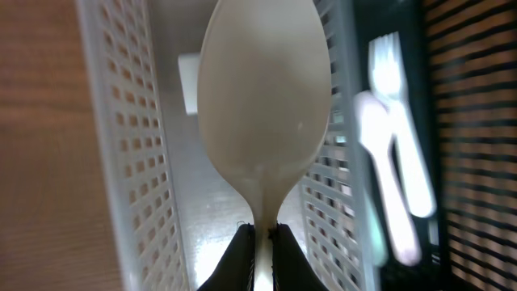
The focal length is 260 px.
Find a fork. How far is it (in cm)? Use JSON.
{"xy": [386, 73], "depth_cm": 21.7}
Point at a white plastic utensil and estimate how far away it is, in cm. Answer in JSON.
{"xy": [374, 121], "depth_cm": 21.5}
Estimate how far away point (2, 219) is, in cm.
18.8
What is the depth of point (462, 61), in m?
0.190
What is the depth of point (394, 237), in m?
0.229
